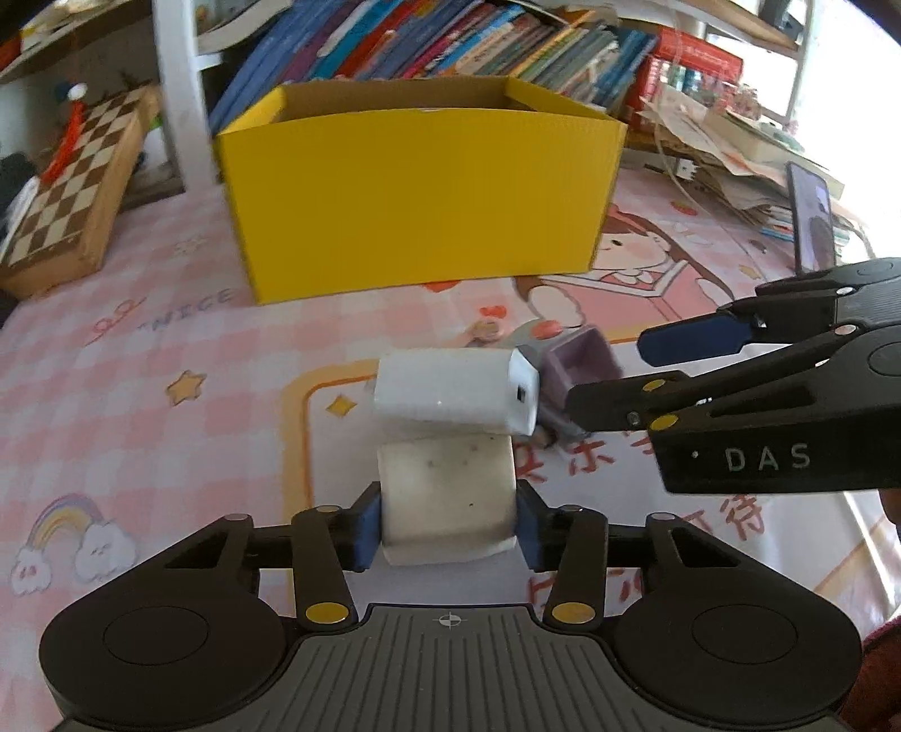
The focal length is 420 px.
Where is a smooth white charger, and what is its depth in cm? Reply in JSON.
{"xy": [456, 391], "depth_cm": 13.6}
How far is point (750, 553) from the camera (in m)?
0.15
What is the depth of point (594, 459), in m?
0.19
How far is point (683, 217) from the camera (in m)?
0.40
